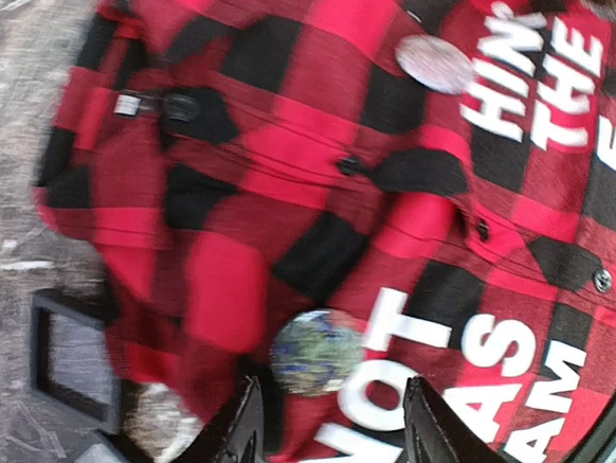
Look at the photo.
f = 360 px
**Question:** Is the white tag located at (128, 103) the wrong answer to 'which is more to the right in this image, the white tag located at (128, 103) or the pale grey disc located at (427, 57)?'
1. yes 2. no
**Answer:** 1

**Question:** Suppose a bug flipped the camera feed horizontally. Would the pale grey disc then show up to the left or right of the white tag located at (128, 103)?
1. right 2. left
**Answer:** 2

